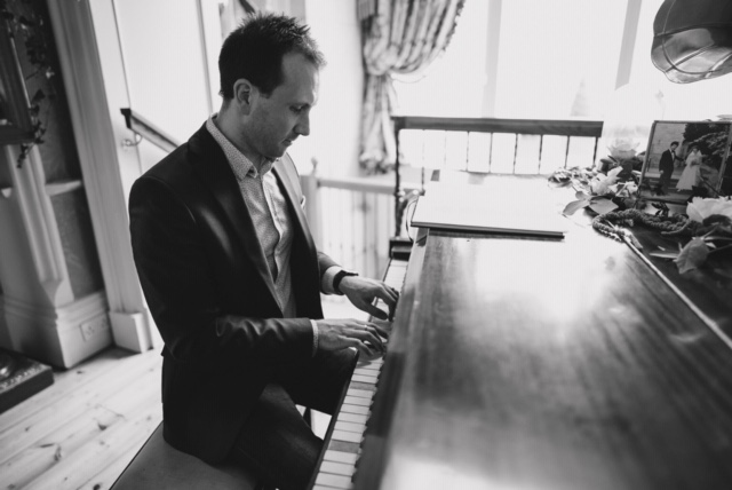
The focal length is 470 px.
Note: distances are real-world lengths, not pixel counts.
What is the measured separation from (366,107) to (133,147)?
204 centimetres

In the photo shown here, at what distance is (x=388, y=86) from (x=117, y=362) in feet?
8.87

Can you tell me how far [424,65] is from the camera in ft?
11.4

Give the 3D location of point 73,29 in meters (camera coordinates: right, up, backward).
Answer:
(-1.21, 0.89, -1.93)

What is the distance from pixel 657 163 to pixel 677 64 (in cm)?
27

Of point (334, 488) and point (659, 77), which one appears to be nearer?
point (334, 488)

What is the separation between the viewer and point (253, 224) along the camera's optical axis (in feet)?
3.43

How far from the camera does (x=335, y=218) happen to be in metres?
3.47

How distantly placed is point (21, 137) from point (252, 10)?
140 cm

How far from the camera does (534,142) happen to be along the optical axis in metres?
3.54

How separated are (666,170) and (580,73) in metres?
2.46

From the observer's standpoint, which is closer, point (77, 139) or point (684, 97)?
point (77, 139)

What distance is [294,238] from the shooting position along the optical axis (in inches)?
50.6

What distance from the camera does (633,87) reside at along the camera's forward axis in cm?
155

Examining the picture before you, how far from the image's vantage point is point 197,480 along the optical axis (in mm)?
917

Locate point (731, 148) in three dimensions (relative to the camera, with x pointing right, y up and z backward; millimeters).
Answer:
(786, 208, -1003)

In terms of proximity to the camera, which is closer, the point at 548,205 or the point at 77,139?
the point at 548,205

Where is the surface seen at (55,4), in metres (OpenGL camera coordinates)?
(-1.27, 0.99, -1.91)

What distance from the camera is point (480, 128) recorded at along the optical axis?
209cm

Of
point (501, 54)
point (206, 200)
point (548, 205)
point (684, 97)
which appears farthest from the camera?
point (501, 54)

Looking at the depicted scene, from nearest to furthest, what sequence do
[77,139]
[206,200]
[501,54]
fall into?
[206,200], [77,139], [501,54]

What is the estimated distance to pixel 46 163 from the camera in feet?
6.73

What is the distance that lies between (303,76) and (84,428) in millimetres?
1711
